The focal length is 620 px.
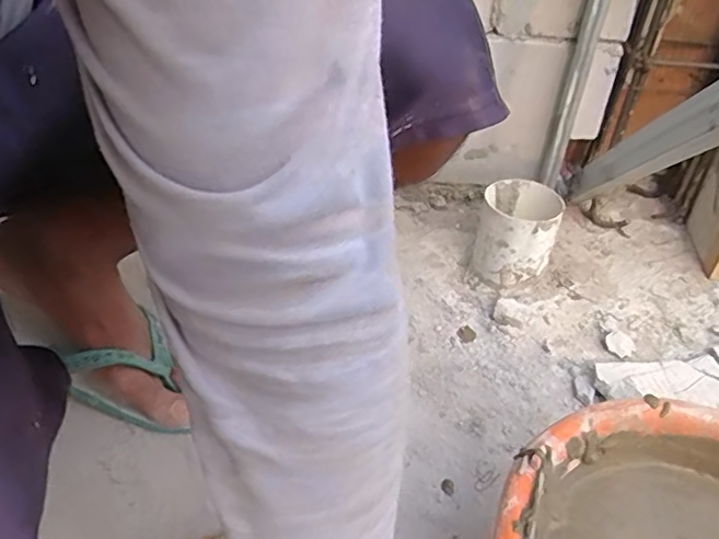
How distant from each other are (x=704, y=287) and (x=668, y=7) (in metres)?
0.33

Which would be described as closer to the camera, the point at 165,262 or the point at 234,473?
the point at 165,262

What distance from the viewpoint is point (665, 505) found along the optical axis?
42.0 cm

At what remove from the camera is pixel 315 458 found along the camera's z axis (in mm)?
232

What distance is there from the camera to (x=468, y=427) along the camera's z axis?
598 mm

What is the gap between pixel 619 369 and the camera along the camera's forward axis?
635mm

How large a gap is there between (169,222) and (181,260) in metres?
0.01

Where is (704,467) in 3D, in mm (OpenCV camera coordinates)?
(252, 145, 432)

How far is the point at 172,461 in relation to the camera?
577 millimetres

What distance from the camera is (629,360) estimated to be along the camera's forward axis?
660 mm

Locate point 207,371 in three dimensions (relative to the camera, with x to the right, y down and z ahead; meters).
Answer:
(-0.056, 0.039, 0.234)

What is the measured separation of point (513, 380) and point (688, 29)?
530 millimetres

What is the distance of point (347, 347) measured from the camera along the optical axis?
214 millimetres

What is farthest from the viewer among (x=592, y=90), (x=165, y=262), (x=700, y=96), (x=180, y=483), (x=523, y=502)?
(x=592, y=90)

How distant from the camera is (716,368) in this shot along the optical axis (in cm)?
64.2

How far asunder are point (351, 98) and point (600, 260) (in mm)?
671

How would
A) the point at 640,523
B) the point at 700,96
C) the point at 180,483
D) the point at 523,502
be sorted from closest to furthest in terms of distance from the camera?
the point at 523,502 → the point at 640,523 → the point at 700,96 → the point at 180,483

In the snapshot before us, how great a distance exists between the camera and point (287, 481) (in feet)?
0.78

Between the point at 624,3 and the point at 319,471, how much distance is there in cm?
64.4

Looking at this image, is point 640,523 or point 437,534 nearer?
point 640,523

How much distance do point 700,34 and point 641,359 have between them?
0.43 metres

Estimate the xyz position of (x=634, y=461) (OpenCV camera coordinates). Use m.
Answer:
(0.200, 0.140, 0.432)

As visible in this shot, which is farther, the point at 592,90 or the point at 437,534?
the point at 592,90
